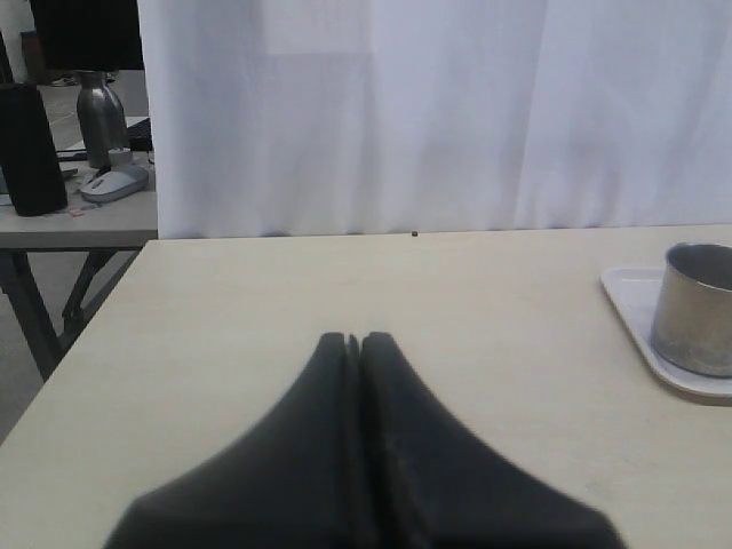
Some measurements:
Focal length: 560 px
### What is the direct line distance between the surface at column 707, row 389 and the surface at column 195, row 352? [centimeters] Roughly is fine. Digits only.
40

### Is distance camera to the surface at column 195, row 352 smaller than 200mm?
no

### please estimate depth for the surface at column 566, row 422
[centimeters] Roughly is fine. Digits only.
40

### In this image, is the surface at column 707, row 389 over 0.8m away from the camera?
no

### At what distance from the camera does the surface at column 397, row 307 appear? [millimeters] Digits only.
539

